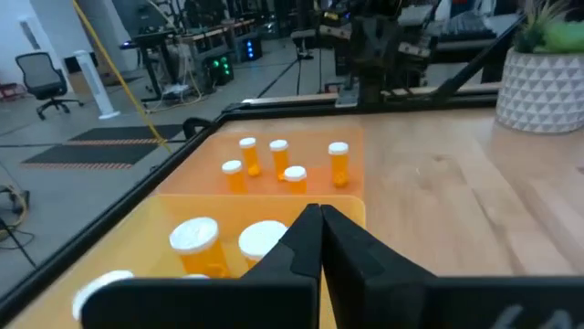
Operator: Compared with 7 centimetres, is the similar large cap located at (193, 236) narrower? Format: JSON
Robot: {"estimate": true}
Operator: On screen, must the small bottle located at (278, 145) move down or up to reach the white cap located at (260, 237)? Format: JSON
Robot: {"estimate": "down"}
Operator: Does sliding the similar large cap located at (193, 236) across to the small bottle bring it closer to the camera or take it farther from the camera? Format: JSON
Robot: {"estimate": "farther"}
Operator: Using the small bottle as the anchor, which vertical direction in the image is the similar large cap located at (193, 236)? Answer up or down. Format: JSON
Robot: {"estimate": "down"}
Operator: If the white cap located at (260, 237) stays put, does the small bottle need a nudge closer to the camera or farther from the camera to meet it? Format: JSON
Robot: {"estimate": "closer"}
